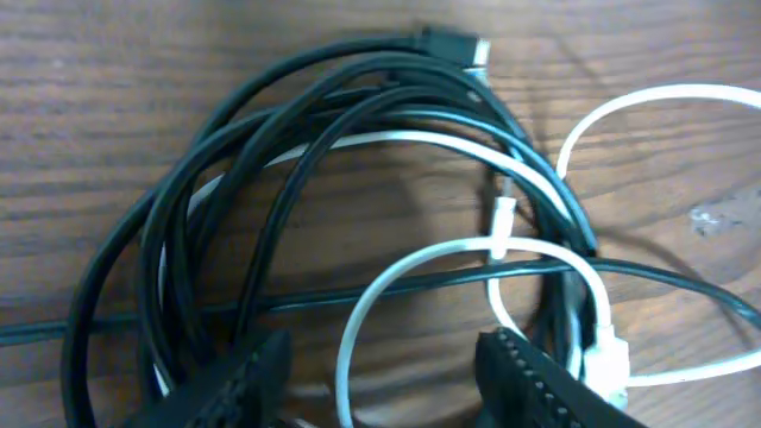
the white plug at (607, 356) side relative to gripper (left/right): Right
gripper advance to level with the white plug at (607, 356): 0.9 inches
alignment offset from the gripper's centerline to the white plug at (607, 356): Right by 3.0 inches, then down by 1.0 inches
